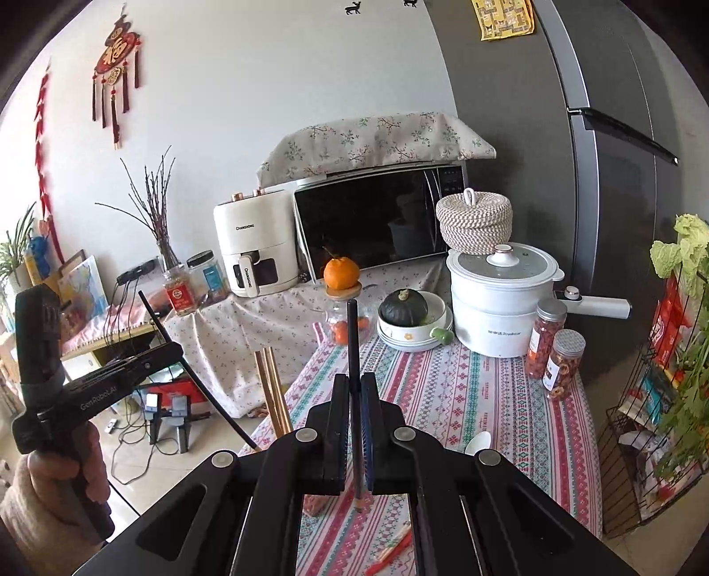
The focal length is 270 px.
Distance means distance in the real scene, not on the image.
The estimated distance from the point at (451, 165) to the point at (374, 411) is 71.0 cm.
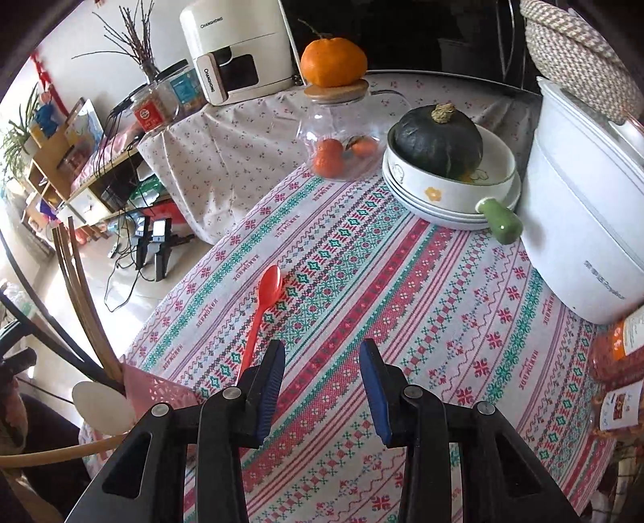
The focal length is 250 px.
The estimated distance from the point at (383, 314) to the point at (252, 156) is 49.2 cm.
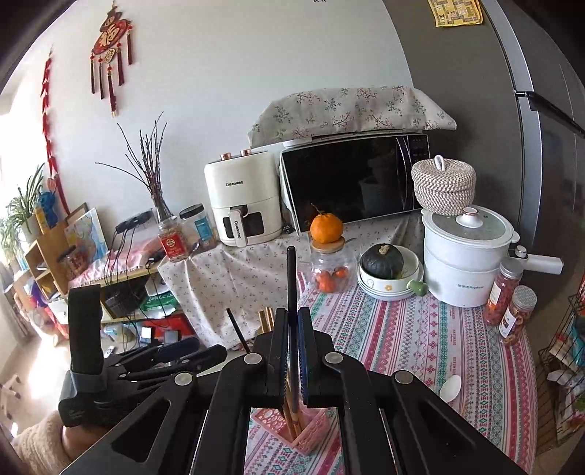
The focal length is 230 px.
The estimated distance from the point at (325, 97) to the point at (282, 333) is 57.6 cm.
